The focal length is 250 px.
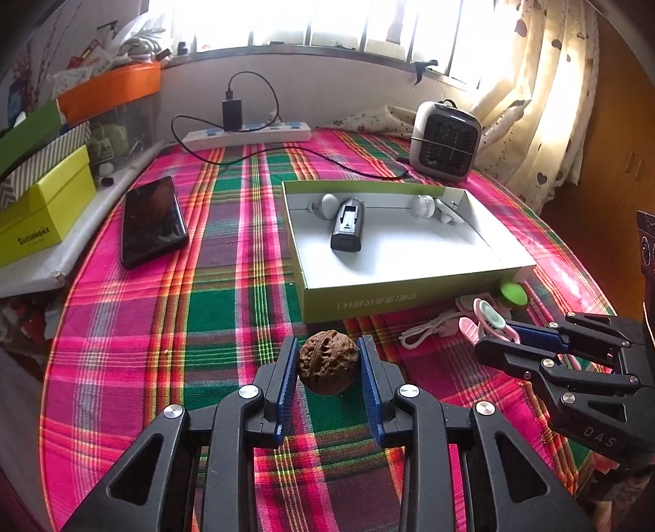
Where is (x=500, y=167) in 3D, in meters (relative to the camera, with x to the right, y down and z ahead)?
(0.596, -0.350, 0.685)

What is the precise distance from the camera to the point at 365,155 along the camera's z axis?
1.418ft

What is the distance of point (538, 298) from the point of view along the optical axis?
0.214 meters

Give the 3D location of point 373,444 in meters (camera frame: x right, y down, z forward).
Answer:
(0.026, 0.099, 0.115)

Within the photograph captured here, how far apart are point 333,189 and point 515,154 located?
0.796 metres

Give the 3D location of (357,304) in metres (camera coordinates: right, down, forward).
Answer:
(0.019, 0.025, 0.162)

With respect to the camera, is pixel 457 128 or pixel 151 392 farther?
pixel 457 128

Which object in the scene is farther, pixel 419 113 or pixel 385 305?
pixel 419 113

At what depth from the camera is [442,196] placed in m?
0.294

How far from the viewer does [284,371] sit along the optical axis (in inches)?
3.50

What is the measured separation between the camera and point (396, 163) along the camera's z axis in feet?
1.367

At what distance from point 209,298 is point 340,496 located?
0.522ft

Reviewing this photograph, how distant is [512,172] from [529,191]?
18.7 centimetres

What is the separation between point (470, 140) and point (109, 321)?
520 mm

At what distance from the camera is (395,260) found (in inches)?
8.80

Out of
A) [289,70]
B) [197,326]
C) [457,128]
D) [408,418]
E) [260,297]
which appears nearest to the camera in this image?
[408,418]

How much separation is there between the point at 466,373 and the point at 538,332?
61 mm

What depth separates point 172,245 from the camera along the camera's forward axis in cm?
20.3

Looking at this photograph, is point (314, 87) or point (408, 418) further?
point (314, 87)

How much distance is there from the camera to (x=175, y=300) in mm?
170

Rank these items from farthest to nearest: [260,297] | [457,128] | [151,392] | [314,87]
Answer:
[314,87] > [457,128] > [260,297] > [151,392]

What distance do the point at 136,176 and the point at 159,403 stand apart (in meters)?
0.413

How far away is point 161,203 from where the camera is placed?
0.242 metres
